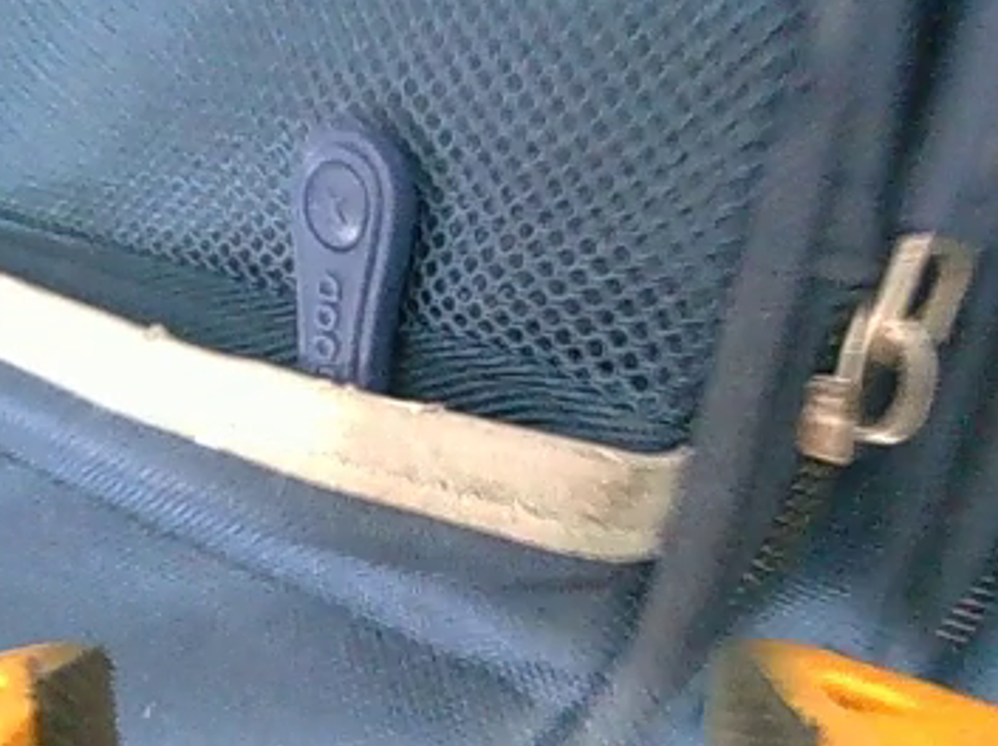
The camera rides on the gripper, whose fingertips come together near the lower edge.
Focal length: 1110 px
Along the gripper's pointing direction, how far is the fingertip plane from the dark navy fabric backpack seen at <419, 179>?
About 4.2 cm along the axis.

